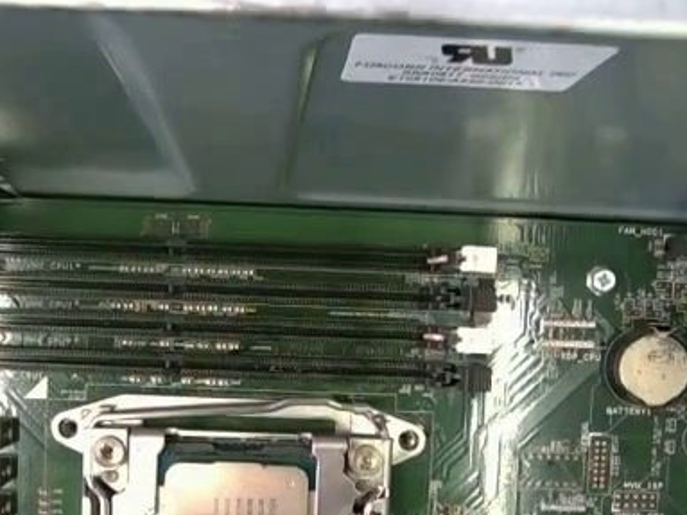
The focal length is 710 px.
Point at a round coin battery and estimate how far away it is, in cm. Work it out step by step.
Pixel: (646, 368)
Edges: (618, 396), (679, 335)
Size in the image = √((679 − 618)² + (396 − 335)²) = 86 px
Real size ≈ 2.4 cm
Depth = focal length × real size / size in the image = 710 × 2.4 / 86 = 19.8 cm
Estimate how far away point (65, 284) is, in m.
0.20
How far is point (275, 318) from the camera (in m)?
0.20
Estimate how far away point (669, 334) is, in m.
0.20
